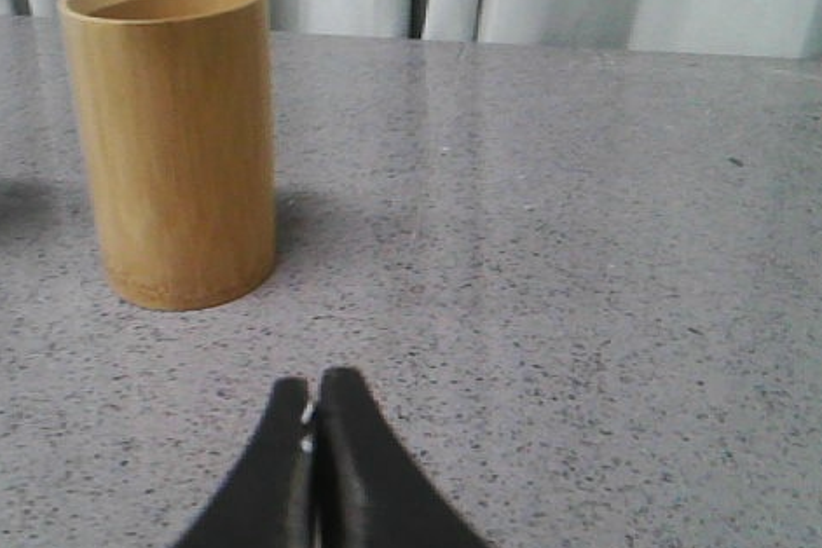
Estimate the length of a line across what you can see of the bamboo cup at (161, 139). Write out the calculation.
Real size: about 7.6 cm
Edges: (83, 143), (271, 134)
Size in the image = sqrt((271 - 83)^2 + (143 - 134)^2) = 188 px
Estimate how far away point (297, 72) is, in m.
0.629
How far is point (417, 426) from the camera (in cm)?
30.8
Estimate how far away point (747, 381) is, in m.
0.326
